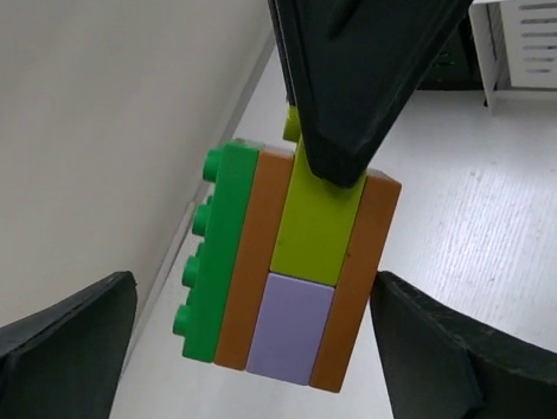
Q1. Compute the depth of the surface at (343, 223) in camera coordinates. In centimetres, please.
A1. About 12.6 cm.

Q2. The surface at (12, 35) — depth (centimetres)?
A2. That's 39.8 cm.

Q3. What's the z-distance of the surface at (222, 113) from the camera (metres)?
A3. 0.612 m or so.

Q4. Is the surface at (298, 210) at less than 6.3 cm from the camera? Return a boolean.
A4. False

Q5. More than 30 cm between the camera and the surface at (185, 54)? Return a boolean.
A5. True

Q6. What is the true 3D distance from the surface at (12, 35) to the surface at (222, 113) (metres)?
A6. Looks like 0.266 m.

